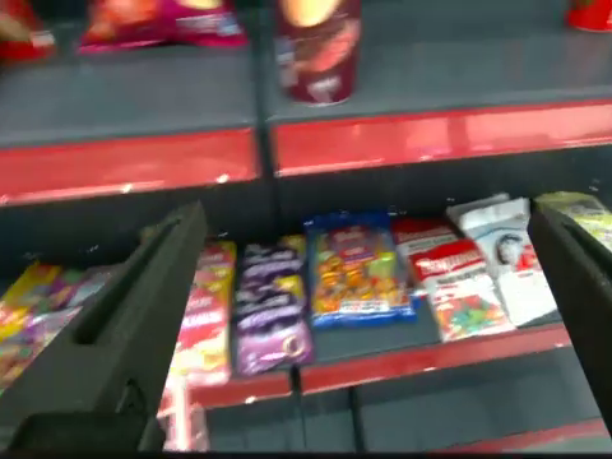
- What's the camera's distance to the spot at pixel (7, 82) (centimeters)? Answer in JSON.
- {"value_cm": 40.7}
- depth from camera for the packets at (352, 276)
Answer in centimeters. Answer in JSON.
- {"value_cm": 69.2}
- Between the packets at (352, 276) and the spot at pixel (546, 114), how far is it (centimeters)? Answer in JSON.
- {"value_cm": 41.5}
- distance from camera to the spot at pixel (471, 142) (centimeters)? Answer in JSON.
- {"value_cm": 34.3}
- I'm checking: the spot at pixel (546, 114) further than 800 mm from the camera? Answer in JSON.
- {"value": false}
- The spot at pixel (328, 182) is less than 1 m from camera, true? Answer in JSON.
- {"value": true}
